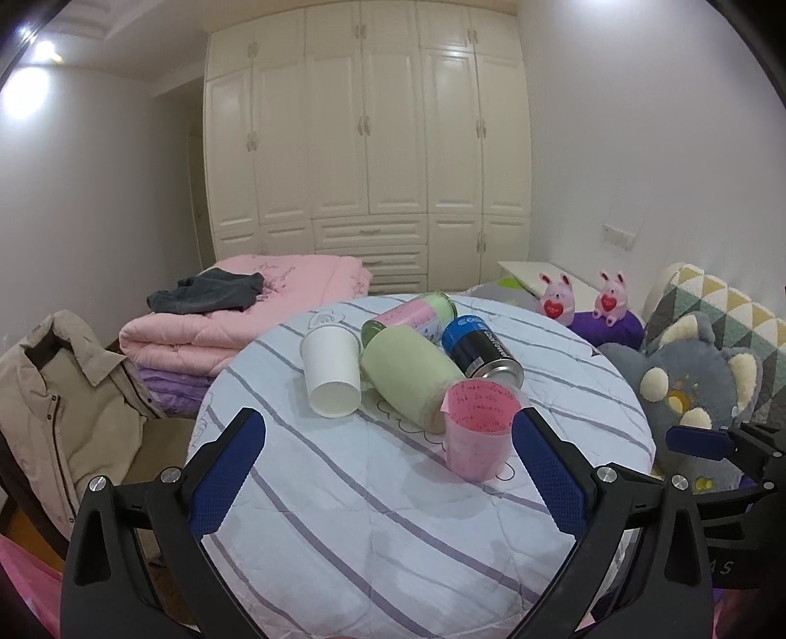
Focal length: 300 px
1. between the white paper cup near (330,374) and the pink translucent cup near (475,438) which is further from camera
The white paper cup.
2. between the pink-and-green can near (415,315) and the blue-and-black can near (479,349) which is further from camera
The pink-and-green can.
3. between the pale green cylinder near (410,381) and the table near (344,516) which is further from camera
The pale green cylinder.
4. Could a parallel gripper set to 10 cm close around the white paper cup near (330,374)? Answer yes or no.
Yes.
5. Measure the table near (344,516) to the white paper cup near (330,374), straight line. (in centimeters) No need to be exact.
Around 13 cm.
